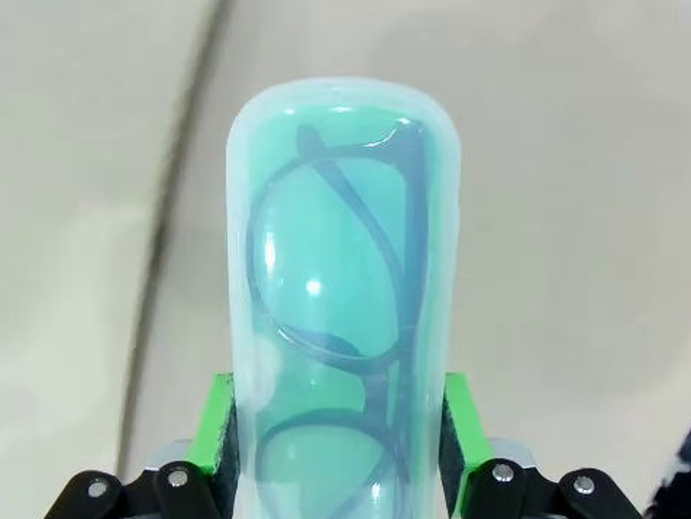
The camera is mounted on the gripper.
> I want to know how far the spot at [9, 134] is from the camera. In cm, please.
It's about 16.5 cm away.
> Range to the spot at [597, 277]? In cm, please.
About 24.9 cm from the camera.
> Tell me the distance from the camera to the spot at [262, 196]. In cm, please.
Close to 12.7 cm.
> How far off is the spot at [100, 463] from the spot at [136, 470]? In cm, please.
Around 3.2 cm, point to point.
